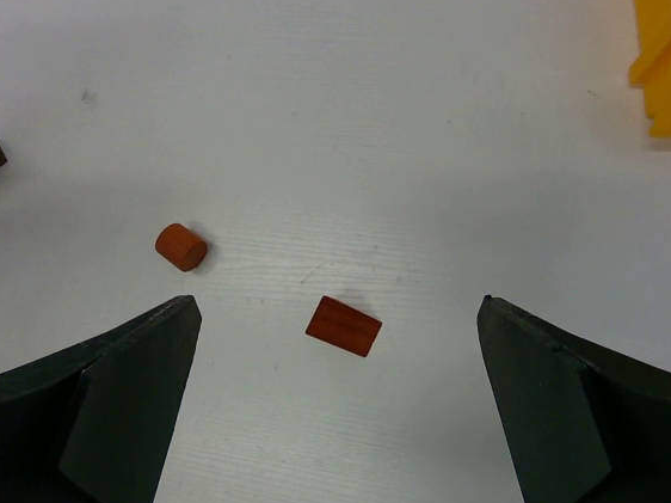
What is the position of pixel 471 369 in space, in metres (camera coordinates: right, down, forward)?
(0.097, 0.084, 0.338)

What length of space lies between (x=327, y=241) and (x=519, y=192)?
0.15 m

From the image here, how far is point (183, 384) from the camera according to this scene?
0.14 metres

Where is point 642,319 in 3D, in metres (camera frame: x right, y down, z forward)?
(0.212, 0.047, 0.323)

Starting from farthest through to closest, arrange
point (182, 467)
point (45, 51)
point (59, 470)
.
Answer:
point (45, 51), point (182, 467), point (59, 470)

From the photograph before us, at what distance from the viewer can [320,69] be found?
15.48 inches

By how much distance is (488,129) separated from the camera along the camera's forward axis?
0.36 m

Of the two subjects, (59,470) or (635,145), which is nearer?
(59,470)

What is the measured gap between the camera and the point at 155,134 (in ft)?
1.35

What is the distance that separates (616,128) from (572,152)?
36 millimetres

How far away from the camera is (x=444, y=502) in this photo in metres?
0.33

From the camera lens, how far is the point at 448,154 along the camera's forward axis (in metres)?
0.36

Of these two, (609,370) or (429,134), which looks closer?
(609,370)

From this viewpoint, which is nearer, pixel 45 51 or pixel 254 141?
pixel 254 141

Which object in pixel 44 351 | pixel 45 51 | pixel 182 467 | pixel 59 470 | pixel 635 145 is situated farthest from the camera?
pixel 45 51

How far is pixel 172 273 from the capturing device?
0.39 metres

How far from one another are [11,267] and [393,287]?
1.114 feet

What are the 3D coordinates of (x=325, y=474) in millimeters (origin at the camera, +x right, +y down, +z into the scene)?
(-7, 162, 345)

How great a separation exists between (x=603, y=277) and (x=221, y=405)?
29.7 centimetres

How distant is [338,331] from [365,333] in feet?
0.08

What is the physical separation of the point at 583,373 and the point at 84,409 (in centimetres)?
9.0

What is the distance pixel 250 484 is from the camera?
353mm

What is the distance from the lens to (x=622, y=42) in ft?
1.16
